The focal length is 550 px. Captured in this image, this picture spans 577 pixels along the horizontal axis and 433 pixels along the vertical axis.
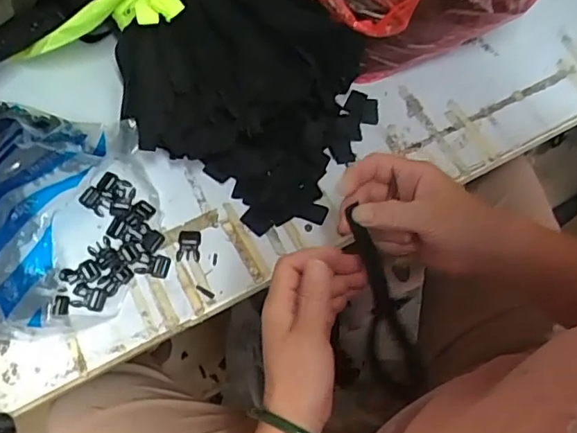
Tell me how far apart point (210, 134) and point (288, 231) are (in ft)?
0.40

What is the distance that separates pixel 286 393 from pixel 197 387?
0.70m

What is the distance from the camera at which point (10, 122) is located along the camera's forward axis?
54.8 centimetres

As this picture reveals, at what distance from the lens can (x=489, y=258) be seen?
1.404 feet

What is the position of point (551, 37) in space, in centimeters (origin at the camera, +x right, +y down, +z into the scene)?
(30.5, -20.8, 64.4)

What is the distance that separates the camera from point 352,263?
446mm

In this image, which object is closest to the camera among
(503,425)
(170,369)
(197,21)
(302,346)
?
(503,425)

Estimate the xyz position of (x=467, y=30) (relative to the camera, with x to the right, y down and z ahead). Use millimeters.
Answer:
(182, -189, 563)

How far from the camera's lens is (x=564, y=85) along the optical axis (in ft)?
2.01

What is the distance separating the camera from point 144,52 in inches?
20.11

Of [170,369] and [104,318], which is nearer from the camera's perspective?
[104,318]

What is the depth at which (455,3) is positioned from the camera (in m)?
0.52

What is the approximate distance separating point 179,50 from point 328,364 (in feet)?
1.02

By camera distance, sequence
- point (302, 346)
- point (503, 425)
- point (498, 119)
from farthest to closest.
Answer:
point (498, 119), point (302, 346), point (503, 425)

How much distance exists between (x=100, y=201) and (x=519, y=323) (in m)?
0.45

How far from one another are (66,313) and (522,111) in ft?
1.68

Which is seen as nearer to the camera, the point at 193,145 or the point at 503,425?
the point at 503,425

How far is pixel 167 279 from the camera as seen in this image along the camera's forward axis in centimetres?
53.4

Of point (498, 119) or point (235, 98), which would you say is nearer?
point (235, 98)

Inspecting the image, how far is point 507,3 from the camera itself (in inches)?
20.98

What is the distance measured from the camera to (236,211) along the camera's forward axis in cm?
56.1

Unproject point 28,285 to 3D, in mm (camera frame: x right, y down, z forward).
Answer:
(-213, 57, 456)

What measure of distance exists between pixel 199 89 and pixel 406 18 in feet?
0.67
